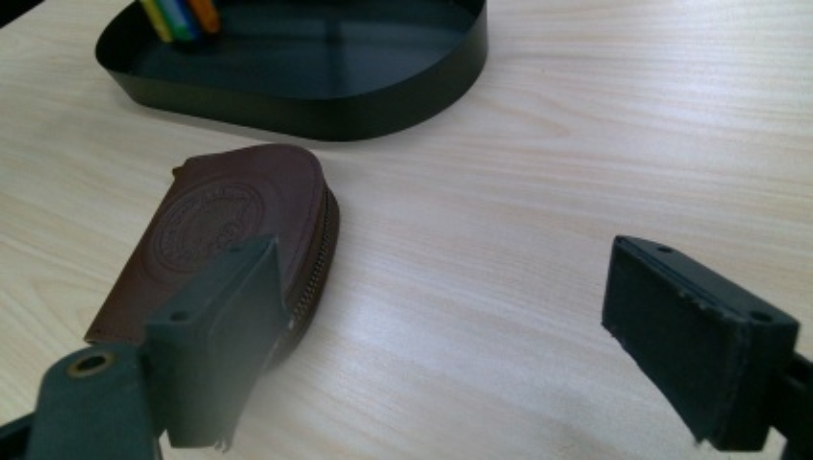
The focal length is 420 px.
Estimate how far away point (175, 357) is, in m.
0.064
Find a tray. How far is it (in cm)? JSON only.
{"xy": [317, 69], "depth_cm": 27.5}
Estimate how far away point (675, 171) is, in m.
0.179
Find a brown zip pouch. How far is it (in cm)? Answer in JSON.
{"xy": [250, 192], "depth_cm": 18.4}
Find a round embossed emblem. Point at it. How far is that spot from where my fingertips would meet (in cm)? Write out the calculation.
Where the fingertips would meet: at (438, 254), depth ≈ 11.2 cm
Round embossed emblem: at (213, 217), depth ≈ 17.8 cm
Forward = object depth − fingertip depth = 17.8 − 11.2 = 6.6 cm
Right of the fingertips ≈ -9.1 cm
Down from the fingertips ≈ -1.2 cm
Distance = √(forward² + right² + down²) = √(6.6² + (-9.1)² + (-1.2)²) = 11.3 cm
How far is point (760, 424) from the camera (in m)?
0.066
